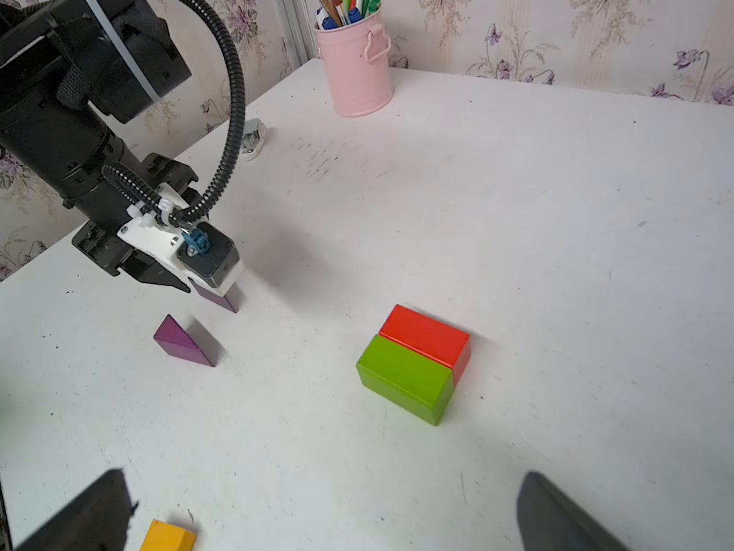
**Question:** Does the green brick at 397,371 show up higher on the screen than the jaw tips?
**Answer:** Yes.

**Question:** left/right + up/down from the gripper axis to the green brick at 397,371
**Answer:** 5.6 cm right and 9.2 cm down.

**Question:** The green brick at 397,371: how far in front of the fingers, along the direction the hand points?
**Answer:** About 15.2 cm.

